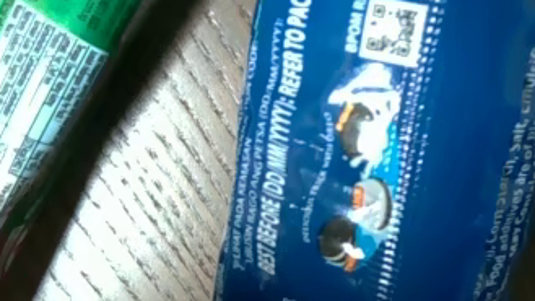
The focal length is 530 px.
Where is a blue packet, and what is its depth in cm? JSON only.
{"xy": [428, 8], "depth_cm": 6.1}
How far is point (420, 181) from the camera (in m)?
0.07
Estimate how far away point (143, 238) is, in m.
0.11
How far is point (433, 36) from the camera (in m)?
0.06
